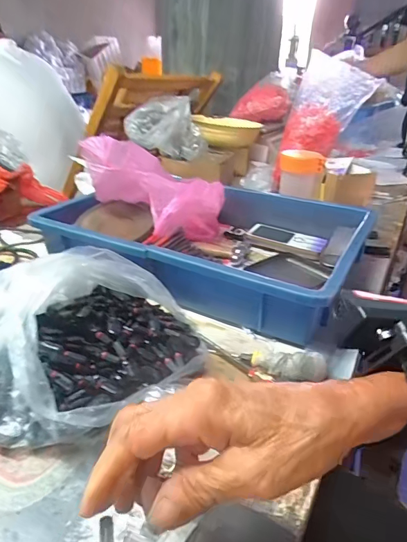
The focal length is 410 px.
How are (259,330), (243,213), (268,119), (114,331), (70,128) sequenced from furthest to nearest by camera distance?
(70,128), (268,119), (243,213), (259,330), (114,331)

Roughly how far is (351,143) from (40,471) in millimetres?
1293

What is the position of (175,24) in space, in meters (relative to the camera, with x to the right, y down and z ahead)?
(-0.102, -0.896, 1.491)

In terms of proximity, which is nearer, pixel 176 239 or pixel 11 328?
pixel 11 328

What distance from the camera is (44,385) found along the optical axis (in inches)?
12.58

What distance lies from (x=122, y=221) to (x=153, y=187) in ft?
0.289

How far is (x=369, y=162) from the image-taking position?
47.19 inches

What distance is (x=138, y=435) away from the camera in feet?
0.622

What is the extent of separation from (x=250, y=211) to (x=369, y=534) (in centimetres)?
46.8

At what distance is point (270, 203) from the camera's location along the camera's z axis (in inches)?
26.06

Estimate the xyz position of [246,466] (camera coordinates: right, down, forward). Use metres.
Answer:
(0.019, 0.085, 0.178)

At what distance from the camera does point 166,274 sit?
0.487 metres

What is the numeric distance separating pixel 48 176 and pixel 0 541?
153.5cm

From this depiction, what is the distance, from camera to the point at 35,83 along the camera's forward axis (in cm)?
140.7

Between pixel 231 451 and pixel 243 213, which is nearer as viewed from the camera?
pixel 231 451

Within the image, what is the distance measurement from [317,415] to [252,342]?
0.265 meters

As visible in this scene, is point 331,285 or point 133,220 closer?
point 331,285

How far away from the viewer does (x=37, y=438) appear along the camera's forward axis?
0.321m

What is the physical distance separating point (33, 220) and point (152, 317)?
0.241 m

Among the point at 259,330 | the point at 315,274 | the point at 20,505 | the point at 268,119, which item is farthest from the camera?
the point at 268,119

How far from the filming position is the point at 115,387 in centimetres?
36.0

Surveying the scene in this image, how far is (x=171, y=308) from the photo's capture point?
45.1 centimetres

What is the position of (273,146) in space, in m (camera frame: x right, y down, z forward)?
(0.199, -0.353, 1.162)
